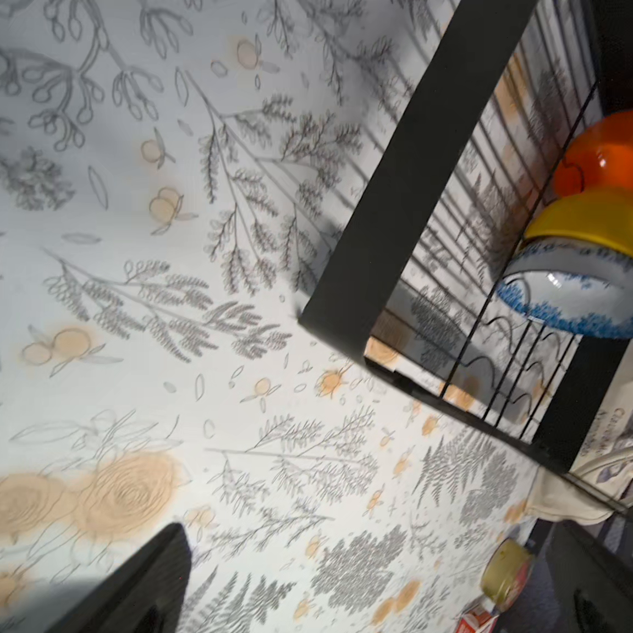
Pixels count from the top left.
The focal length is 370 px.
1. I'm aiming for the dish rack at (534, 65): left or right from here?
right
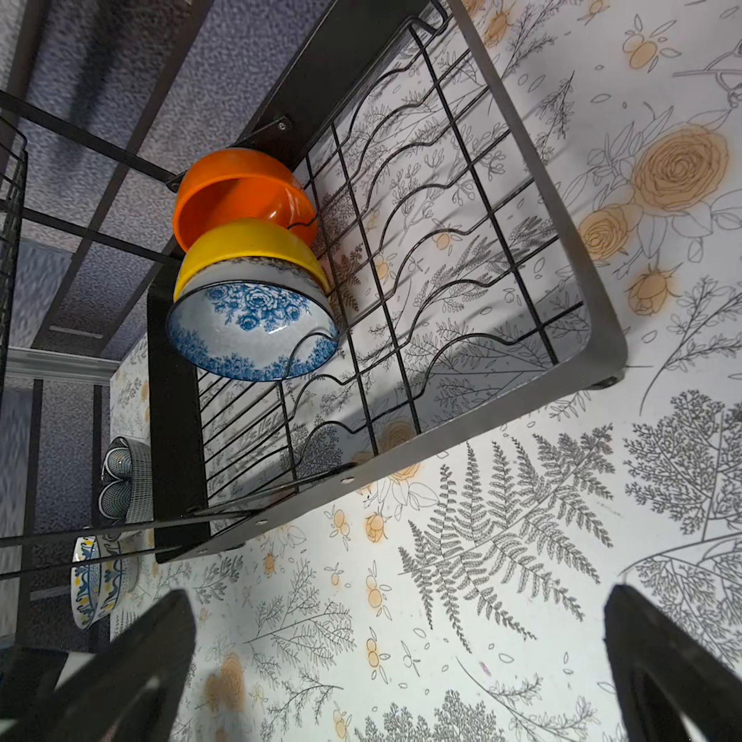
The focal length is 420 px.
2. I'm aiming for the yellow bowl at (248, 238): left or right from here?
left
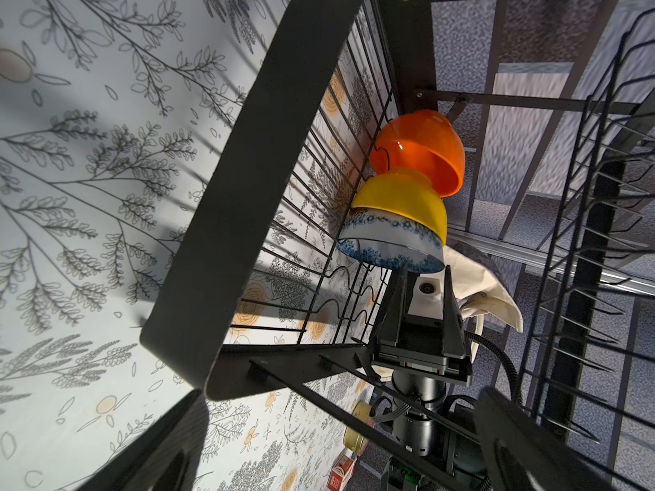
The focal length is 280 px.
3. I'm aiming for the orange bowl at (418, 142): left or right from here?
right
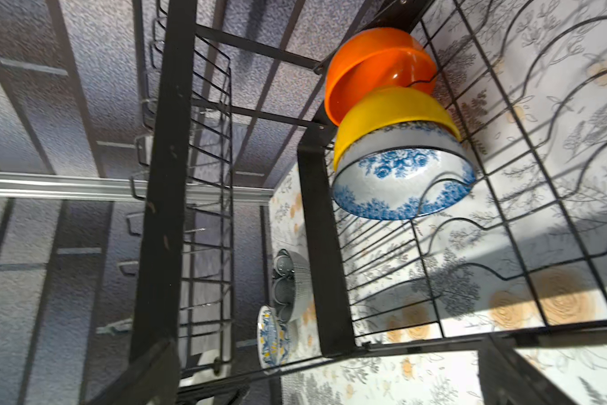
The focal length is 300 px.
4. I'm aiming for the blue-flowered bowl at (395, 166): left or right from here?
right
